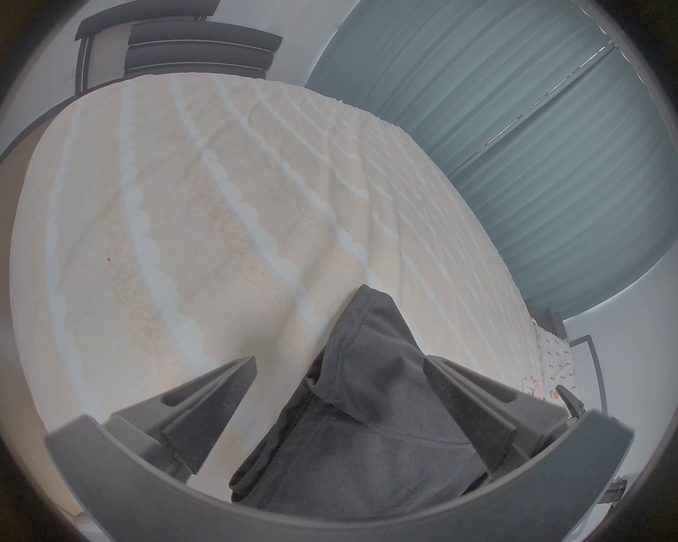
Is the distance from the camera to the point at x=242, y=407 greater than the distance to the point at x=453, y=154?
no

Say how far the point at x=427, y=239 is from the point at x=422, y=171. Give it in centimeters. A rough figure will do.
41 cm

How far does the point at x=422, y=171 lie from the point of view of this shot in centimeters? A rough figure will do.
55 cm

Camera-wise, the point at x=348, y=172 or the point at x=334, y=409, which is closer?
the point at x=334, y=409

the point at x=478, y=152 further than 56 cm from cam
yes

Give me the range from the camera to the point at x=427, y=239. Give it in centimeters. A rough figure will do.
30 cm

